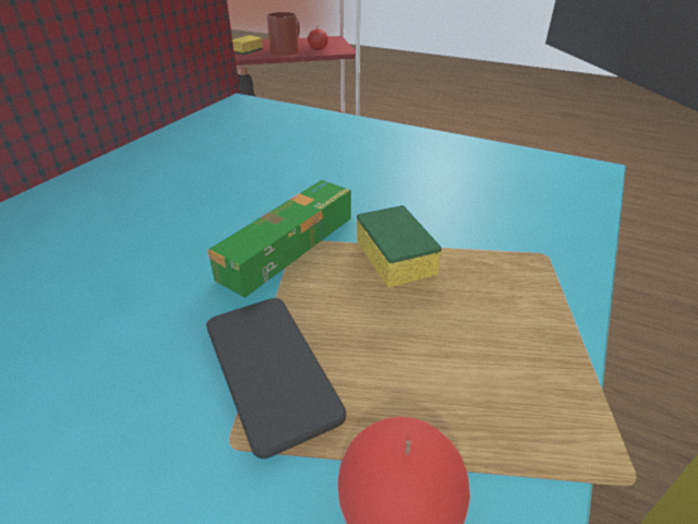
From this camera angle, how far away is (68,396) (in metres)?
0.38

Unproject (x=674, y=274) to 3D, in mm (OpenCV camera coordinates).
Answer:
(1315, 51, 1889)

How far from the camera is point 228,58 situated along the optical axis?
929mm

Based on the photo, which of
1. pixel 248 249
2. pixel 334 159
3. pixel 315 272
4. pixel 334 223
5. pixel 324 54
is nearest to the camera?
pixel 248 249

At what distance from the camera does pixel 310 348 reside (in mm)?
410

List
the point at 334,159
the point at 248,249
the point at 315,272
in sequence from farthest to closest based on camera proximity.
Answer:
the point at 334,159, the point at 315,272, the point at 248,249

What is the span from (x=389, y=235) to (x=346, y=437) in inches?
8.66

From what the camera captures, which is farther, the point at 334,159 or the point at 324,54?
the point at 324,54

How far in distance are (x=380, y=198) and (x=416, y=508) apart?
0.44 m

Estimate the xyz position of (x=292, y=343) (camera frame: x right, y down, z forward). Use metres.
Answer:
(-0.050, 0.072, 0.414)

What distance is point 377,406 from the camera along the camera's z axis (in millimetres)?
371

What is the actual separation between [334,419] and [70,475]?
18.9 cm

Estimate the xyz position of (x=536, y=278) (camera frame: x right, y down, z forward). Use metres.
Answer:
(0.199, 0.018, 0.496)

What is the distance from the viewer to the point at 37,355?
415 mm

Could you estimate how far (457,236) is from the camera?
56.1 centimetres

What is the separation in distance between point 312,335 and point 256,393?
3.19 inches

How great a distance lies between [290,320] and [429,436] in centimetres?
19.7

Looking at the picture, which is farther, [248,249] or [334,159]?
[334,159]

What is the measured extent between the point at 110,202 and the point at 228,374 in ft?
1.21

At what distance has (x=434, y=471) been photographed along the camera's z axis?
257 mm

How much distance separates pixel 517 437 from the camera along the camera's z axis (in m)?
0.35

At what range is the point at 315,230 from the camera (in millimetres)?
535
